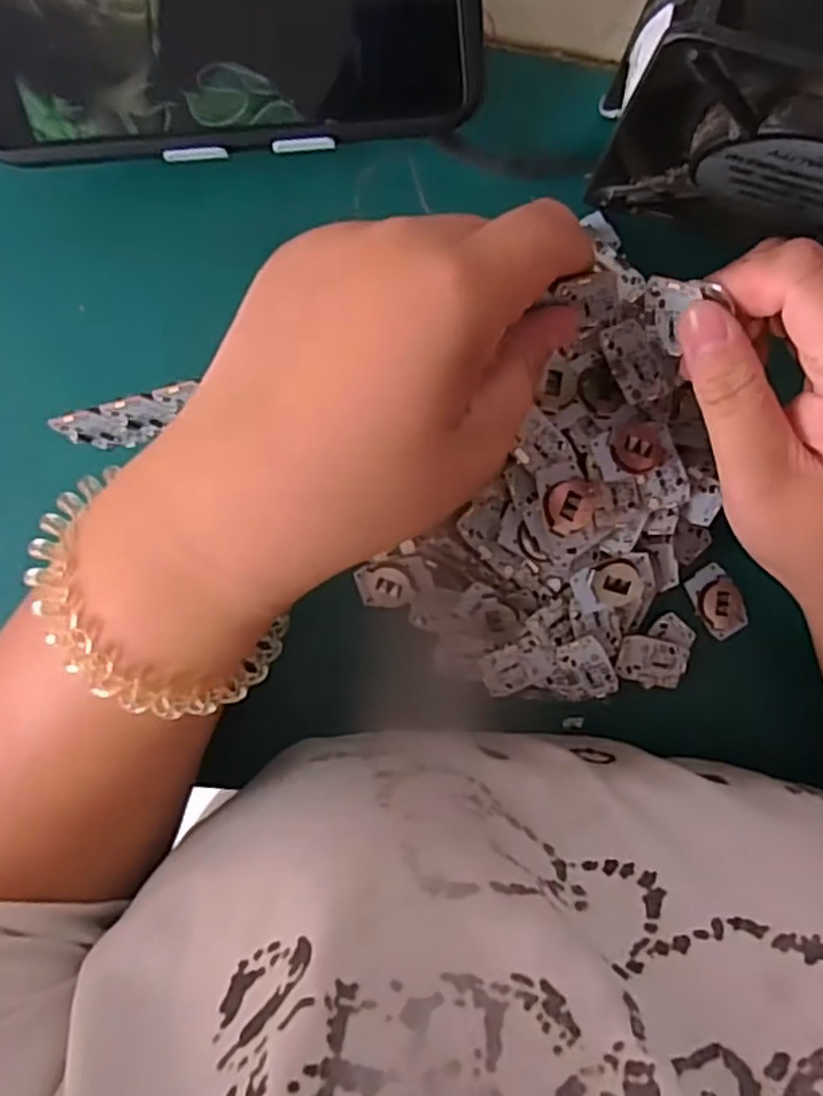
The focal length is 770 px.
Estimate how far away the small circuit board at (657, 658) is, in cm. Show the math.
Endpoints: (616, 660), (688, 660)
Real span ≈ 2.9 cm
Span in the image = 688 − 616 = 72 px
Depth = focal length × real span ÷ span in the image = 770 × 2.9 ÷ 72 = 31.0 cm
